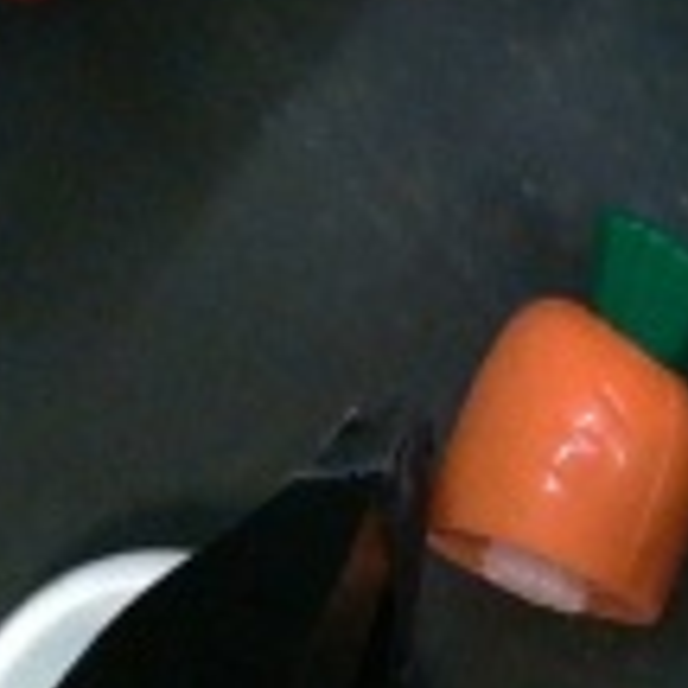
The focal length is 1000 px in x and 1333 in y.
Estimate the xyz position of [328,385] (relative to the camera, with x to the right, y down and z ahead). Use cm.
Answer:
(-0.2, 0.5, 18.3)

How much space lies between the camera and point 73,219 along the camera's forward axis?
19.2cm

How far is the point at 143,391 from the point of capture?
0.627ft

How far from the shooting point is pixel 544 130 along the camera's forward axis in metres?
0.171

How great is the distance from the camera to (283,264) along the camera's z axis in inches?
7.22

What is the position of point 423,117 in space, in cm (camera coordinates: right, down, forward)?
(1.4, -3.0, 17.6)

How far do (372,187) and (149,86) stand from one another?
4.3 centimetres

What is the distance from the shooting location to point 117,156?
189 mm

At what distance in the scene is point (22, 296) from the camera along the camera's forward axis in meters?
0.195

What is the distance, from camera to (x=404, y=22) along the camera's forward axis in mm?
176

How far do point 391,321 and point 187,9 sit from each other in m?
0.055

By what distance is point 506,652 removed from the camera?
0.181 m

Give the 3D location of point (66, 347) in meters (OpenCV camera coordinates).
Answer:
(-0.050, 0.000, 0.194)

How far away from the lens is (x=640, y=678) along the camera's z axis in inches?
6.92
